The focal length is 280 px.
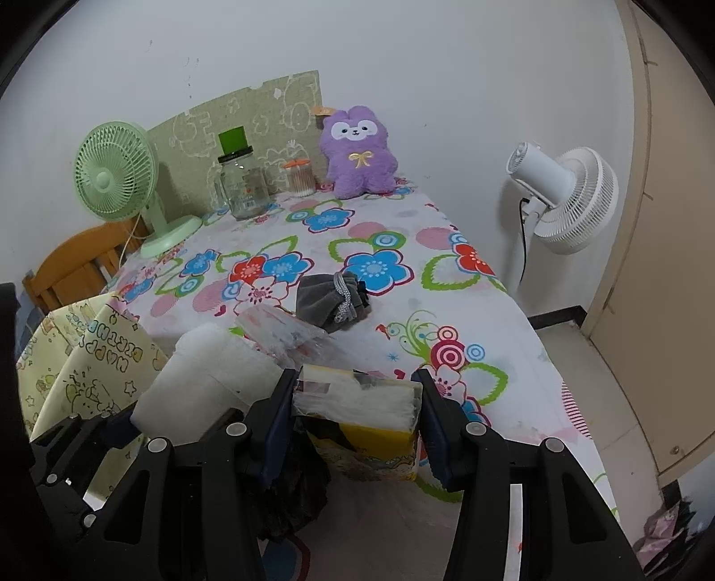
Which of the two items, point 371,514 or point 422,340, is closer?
point 371,514

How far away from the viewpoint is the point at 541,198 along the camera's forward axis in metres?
0.49

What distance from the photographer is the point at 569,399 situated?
0.15 m

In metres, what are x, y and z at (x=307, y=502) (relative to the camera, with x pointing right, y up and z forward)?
(-0.024, -0.098, 0.111)

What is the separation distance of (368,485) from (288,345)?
0.11m

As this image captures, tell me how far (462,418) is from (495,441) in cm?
1.6

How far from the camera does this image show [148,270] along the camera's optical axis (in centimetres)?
43.1

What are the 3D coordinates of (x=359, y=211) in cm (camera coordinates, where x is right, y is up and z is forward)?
(0.7, 15.6, 43.7)

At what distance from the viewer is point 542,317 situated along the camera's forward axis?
102.1 cm

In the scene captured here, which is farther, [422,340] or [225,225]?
[225,225]

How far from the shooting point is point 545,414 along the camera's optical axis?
14.5 centimetres

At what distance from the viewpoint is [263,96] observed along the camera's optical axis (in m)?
0.46

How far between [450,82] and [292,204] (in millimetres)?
479

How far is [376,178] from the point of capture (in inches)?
18.58

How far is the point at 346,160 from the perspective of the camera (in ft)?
1.51

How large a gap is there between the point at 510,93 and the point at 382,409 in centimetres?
79.3

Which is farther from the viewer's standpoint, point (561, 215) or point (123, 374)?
point (561, 215)
